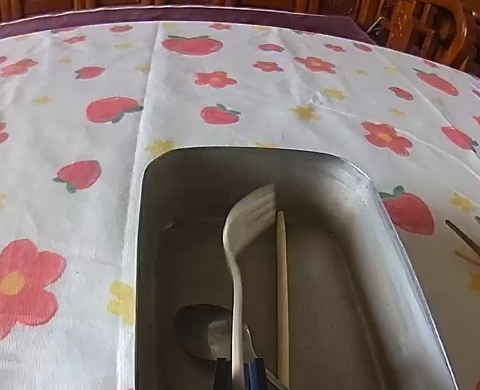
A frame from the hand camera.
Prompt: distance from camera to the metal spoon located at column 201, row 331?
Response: 17.6 centimeters

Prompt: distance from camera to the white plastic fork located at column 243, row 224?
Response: 19.6 centimeters

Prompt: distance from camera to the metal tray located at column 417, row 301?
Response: 14.8 centimeters

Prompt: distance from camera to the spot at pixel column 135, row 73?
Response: 39.3 centimeters

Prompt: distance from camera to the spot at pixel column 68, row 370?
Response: 15.4 centimeters

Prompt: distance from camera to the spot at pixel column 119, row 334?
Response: 17.3 centimeters

